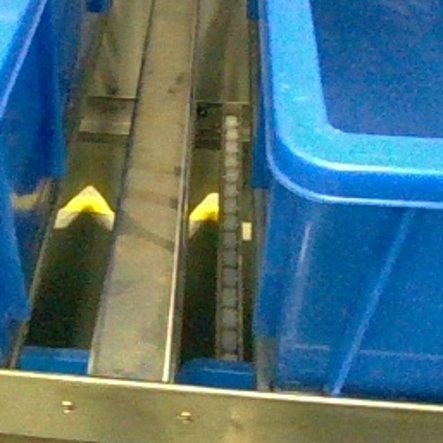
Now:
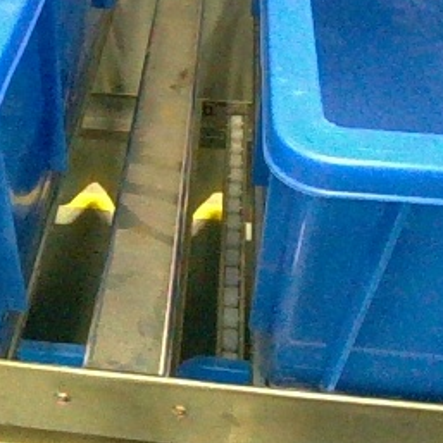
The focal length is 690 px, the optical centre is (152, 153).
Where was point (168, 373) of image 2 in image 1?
[172, 379]
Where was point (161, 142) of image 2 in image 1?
[159, 146]
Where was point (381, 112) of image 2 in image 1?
[378, 113]
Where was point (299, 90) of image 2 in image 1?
[302, 96]
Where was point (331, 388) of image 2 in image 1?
[337, 391]
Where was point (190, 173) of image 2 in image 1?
[189, 176]
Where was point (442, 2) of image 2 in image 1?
[435, 2]
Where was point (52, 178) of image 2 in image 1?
[51, 184]
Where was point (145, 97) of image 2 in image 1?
[143, 101]
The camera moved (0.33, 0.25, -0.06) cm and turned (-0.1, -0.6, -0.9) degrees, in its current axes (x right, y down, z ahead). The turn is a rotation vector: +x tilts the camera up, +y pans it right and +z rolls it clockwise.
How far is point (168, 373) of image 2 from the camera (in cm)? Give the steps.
Same point in image 1: (172, 379)
Lens distortion: small
Without the rotation = (172, 379) rotated by (0.1, 0.6, 0.9) degrees = (176, 378)
Parallax in x = 176 - 168 = 8 px, too small to triangulate
Estimated depth ≈ 30.3 cm
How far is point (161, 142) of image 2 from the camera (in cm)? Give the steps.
Same point in image 1: (159, 146)
Lens distortion: small
Without the rotation = (159, 146) rotated by (0.1, 0.6, 0.9) degrees = (166, 145)
Parallax in x = 166 - 161 = 5 px, too small to triangulate
Estimated depth ≈ 40.7 cm
